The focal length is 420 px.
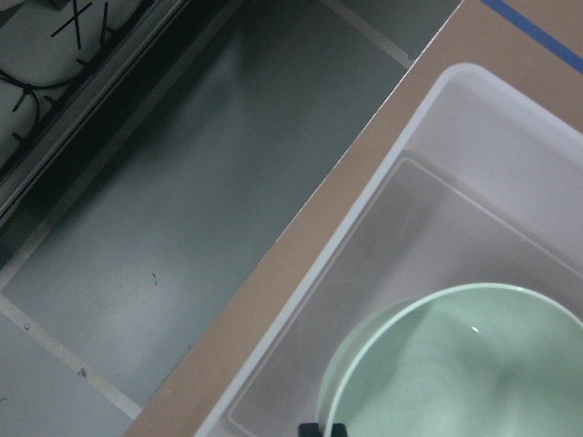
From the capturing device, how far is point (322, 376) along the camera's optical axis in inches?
10.76

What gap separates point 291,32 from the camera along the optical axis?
3.363 feet

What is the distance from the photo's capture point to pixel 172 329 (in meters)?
0.959

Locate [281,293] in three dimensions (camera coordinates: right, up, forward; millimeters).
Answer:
(-7, -47, 276)

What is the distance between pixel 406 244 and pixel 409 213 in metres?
0.021

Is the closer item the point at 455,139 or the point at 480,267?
the point at 455,139

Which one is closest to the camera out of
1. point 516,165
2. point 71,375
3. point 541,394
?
point 541,394

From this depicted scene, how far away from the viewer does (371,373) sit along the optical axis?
0.726 ft

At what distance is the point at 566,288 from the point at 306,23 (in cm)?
92.4

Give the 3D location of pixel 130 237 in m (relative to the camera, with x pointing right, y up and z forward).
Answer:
(-0.371, -0.037, 0.975)

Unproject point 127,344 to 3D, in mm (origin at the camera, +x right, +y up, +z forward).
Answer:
(-371, -279, 954)

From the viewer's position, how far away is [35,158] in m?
0.928

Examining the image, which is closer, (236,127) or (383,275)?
(383,275)

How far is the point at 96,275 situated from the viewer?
3.168 ft

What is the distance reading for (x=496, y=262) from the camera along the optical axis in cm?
28.3

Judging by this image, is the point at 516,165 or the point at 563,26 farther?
the point at 563,26

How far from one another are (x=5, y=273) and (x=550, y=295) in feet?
3.511

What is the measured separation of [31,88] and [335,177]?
801mm

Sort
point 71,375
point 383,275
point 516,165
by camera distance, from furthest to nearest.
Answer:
point 71,375
point 383,275
point 516,165

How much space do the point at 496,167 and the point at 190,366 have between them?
22.8 cm

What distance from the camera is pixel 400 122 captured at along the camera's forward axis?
289 millimetres

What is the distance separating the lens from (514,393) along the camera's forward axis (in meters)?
0.217

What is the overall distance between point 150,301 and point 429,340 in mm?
843
